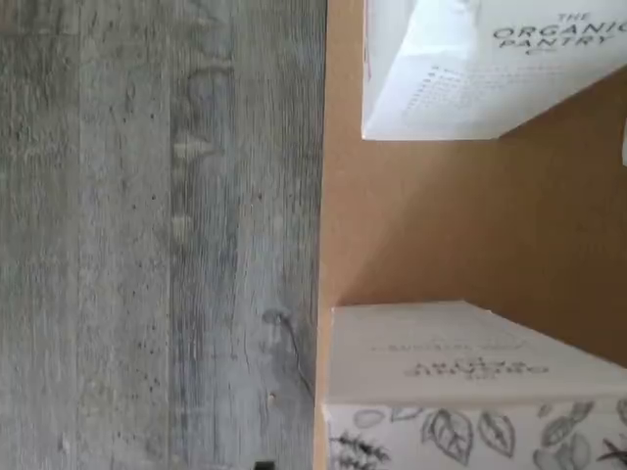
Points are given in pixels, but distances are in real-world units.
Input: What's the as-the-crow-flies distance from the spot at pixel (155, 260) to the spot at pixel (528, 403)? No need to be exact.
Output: Roughly 0.29 m.
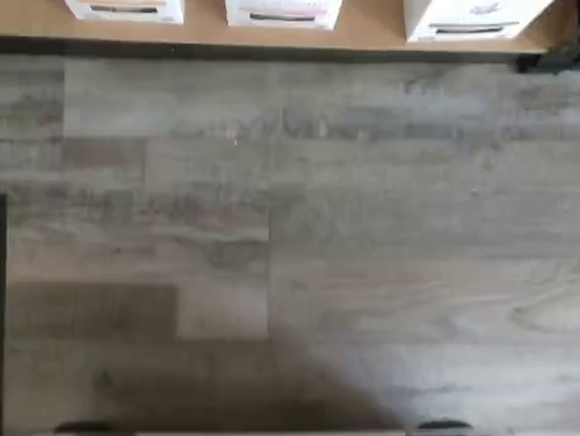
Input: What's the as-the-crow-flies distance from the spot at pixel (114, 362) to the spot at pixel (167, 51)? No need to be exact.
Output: Roughly 0.37 m.
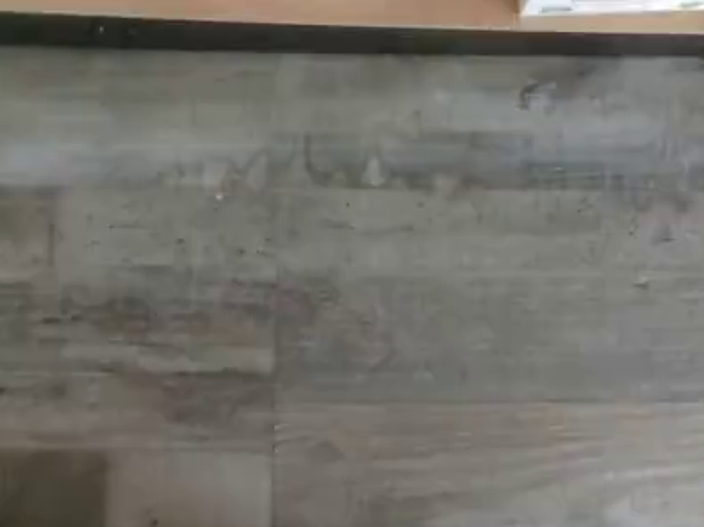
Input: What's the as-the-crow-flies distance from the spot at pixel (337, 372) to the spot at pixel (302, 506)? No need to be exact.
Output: Roughly 0.09 m.
